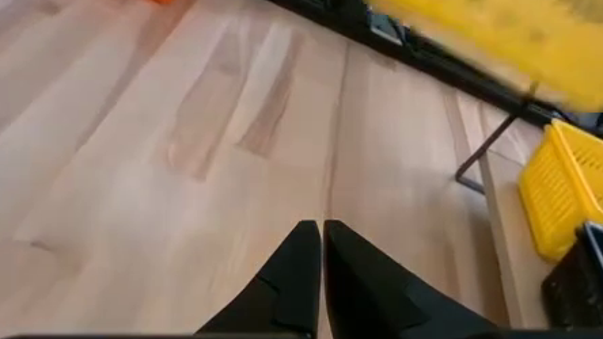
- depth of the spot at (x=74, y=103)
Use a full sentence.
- Judging by eye, the spot at (x=74, y=103) is 32.0 cm from the camera.
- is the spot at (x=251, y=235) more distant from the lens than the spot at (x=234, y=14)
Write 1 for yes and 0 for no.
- 0
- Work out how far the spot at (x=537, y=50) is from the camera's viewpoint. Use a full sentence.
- The spot at (x=537, y=50) has a depth from the camera of 22.5 cm.
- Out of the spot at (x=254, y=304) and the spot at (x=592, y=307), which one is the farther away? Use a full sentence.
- Measured from the camera, the farther of the spot at (x=254, y=304) and the spot at (x=592, y=307) is the spot at (x=592, y=307).
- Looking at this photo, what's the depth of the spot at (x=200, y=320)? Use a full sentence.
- From where the picture was taken, the spot at (x=200, y=320) is about 25.1 cm away.
